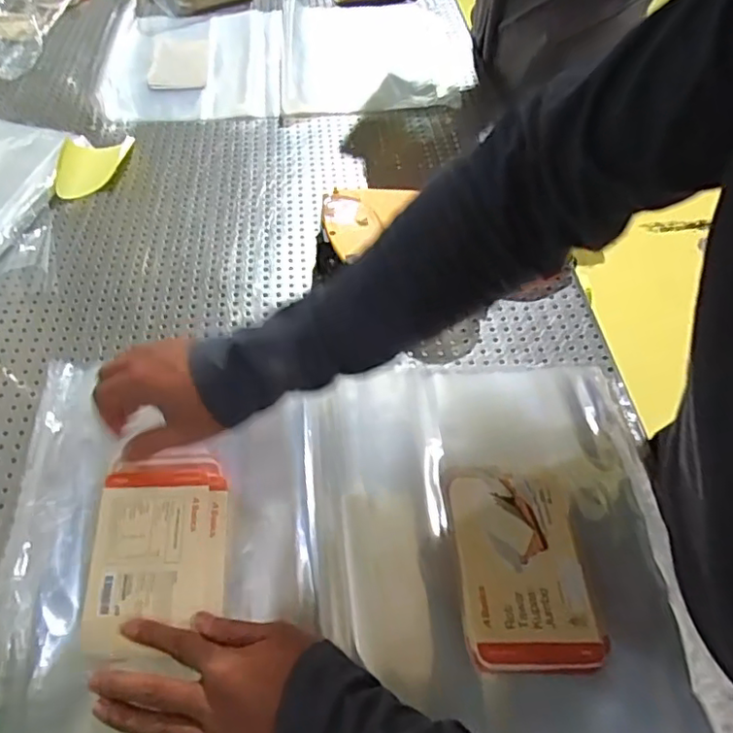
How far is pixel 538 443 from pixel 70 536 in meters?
0.383

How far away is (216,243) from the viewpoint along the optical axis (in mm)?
660

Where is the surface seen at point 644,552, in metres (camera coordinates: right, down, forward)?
(0.207, 0.138, 0.489)

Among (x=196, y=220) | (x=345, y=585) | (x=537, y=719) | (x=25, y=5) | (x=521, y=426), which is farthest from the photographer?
(x=25, y=5)

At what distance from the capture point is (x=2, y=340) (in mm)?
548

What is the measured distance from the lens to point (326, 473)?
503 mm

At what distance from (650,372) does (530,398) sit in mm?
128

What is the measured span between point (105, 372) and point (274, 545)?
0.186 metres

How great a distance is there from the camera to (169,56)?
0.895m

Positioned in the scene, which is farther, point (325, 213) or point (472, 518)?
point (325, 213)

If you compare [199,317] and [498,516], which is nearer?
[498,516]

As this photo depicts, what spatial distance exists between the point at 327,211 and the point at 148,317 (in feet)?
0.710

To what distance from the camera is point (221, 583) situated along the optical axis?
447mm

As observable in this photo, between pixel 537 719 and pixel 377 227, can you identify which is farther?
pixel 377 227

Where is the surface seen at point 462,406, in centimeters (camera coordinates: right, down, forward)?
(8.2, 3.3, 53.9)

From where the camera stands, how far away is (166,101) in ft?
2.748

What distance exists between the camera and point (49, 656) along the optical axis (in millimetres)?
402

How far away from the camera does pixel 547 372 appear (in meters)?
0.572

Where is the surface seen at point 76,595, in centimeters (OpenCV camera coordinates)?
(-21.2, 16.7, 42.9)

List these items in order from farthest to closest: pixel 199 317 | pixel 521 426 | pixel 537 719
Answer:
pixel 199 317 > pixel 521 426 > pixel 537 719

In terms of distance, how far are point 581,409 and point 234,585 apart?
0.324m

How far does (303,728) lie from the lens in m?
0.359

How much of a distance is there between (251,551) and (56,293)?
0.348m
